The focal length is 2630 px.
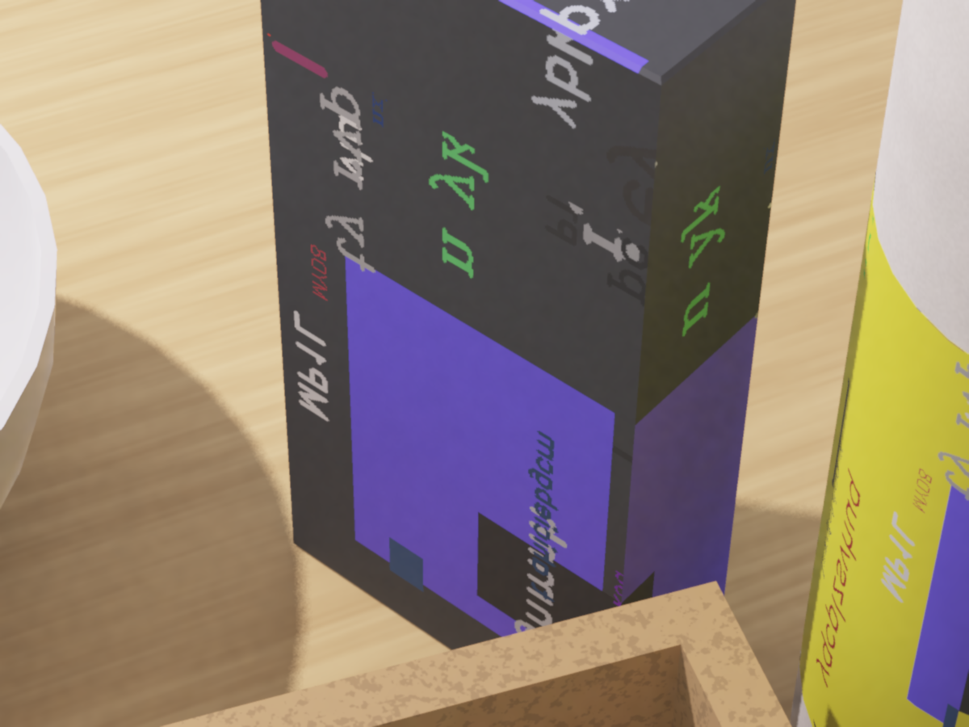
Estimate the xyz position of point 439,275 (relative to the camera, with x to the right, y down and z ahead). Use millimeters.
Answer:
(-8, -15, 465)

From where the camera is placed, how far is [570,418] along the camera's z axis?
1.519 feet

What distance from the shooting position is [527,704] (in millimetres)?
443

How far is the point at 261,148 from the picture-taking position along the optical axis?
64.7 centimetres

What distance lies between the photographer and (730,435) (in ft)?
1.604

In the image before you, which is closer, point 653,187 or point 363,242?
point 653,187

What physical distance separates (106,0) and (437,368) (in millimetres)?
244

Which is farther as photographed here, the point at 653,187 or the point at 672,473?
the point at 672,473

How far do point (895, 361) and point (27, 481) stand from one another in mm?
235

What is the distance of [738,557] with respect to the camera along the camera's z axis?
21.93 inches

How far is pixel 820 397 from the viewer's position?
59.0 cm

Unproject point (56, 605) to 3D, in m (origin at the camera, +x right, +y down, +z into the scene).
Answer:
(-0.089, 0.050, 0.546)

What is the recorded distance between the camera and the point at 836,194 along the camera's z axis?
2.093 feet

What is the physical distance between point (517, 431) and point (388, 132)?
2.45 inches

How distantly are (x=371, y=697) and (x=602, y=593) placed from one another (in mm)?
67

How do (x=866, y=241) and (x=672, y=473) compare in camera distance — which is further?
(x=672, y=473)

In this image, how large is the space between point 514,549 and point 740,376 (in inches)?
2.23

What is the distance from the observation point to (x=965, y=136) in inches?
14.21

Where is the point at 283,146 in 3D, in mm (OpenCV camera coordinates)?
(-36, -39, 475)

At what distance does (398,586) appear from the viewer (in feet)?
1.764

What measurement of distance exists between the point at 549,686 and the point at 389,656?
10.1 cm

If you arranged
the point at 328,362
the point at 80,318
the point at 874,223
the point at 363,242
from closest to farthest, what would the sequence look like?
the point at 874,223 < the point at 363,242 < the point at 328,362 < the point at 80,318

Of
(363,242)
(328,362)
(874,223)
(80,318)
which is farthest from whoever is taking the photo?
(80,318)
